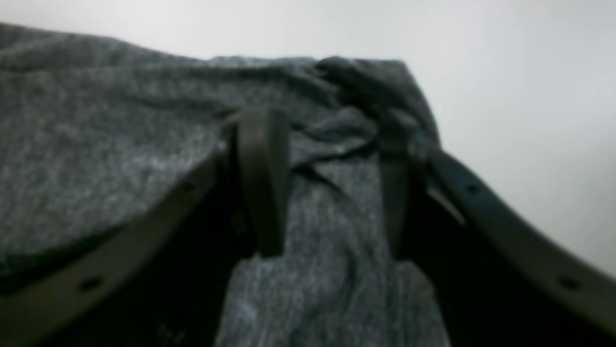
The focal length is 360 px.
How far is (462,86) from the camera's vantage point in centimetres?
17.1

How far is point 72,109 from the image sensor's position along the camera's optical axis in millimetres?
150

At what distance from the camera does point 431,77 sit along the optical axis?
17.2 cm

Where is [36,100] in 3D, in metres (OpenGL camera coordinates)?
(-0.110, 0.030, -0.151)

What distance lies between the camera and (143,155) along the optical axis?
0.147 meters

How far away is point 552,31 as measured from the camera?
0.580 feet

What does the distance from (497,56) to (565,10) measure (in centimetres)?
5.1

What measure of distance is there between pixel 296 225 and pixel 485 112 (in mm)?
108

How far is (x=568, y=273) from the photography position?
0.053 m

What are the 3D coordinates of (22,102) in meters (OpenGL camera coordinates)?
(-0.116, 0.029, -0.151)

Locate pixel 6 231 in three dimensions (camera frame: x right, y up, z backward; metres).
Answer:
(-0.111, -0.021, -0.139)

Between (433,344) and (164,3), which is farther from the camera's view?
(164,3)

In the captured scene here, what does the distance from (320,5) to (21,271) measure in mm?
170

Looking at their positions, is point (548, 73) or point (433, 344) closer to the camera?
point (433, 344)

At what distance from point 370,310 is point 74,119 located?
0.459 feet

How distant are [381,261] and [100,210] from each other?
0.359ft

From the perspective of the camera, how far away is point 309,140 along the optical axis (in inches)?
5.76

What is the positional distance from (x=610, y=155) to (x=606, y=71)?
1.83 inches

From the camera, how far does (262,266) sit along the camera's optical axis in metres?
0.141

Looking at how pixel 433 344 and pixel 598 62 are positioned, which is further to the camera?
pixel 598 62

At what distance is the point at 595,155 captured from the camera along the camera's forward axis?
0.165 meters
